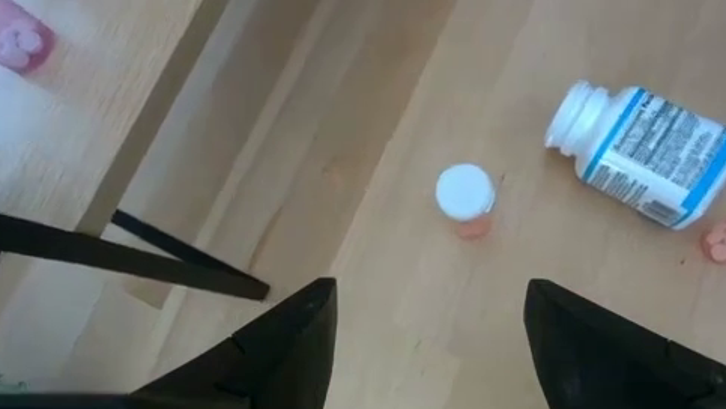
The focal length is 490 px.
Taking depth into account, the spot at pixel 301,95 and the spot at pixel 269,17 are 0.07 metres apart.
The z-distance from the camera to the spot at pixel 301,95 is 0.33 metres.
The camera is separated from the spot at pixel 36,32 by 0.19 metres.
From the lens, the spot at pixel 588,75 is about 0.28 metres away.
Measured from the camera, the spot at pixel 540,78 is 0.29 metres away.
